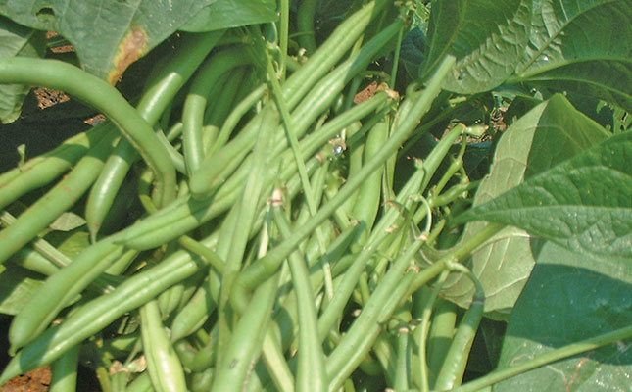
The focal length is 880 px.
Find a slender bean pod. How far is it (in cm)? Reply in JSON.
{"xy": [345, 190], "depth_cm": 34.3}
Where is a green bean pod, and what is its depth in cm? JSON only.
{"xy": [228, 193], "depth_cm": 36.6}
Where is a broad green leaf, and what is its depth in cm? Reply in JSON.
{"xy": [507, 173], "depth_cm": 41.7}
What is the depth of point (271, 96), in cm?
39.8
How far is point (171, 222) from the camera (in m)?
0.352
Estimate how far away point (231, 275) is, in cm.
32.9
